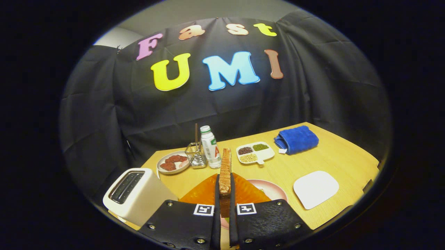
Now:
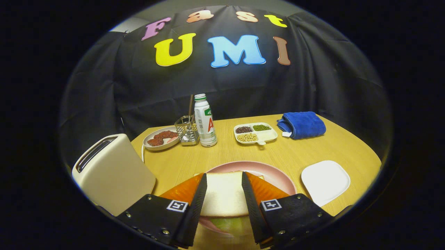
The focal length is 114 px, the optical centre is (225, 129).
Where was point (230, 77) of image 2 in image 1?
[228, 99]
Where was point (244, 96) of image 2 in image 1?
[243, 116]
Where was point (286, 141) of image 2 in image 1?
[282, 157]
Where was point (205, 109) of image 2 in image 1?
[211, 140]
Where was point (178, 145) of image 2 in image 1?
[189, 168]
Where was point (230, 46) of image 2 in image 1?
[225, 66]
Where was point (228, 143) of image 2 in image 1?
[233, 164]
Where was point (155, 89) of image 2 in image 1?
[159, 114]
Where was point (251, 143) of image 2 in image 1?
[252, 162]
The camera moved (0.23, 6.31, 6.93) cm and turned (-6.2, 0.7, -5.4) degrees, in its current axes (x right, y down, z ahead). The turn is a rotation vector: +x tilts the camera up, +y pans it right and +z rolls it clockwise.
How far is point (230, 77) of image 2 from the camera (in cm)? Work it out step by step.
In image 1: (228, 99)
Lens distortion: too large to triangulate
Depth ≈ 64.3 cm
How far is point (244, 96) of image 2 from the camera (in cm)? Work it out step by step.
In image 1: (243, 116)
Lens distortion: too large to triangulate
Depth ≈ 69.9 cm
